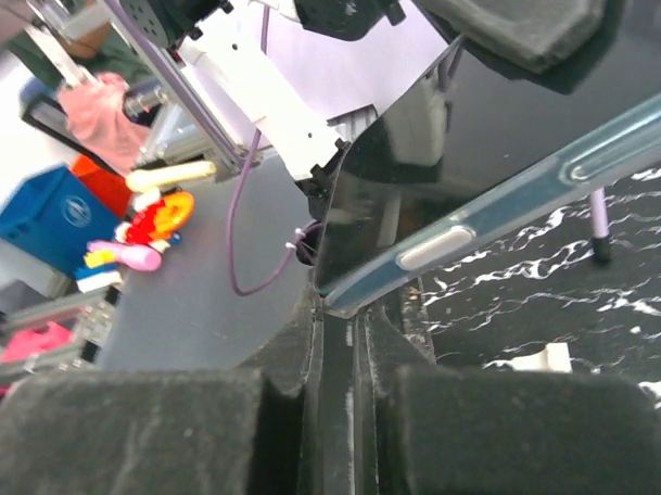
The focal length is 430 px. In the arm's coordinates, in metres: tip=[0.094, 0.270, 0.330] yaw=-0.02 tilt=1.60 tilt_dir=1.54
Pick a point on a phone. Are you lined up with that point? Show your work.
Phone: pixel (483, 148)
Spot straight below the gripper: (483, 491)
Error right in the image ≈ 0.053 m
Error up in the image ≈ -0.015 m, after correcting for the viewing angle (in raw pixels, the point is above the landing spot)
Image right, in the arm's axes = (cos(yaw), sin(yaw)) = (cos(-0.02), sin(-0.02)) = (1.000, -0.020)
Image up, in the arm's axes = (-sin(yaw), cos(yaw)) = (0.020, 1.000)
Move = error right × image right + error up × image up = 0.053 × (1.000, -0.020) + (-0.015) × (0.020, 1.000) = (0.053, -0.016) m
New position = tip + move = (0.094, 0.270) + (0.053, -0.016) = (0.147, 0.254) m
Distance to move = √(0.053² + (-0.016)²) = 0.055 m
Lined up (within 0.02 m)? 0.055 ≥ 0.02, so no
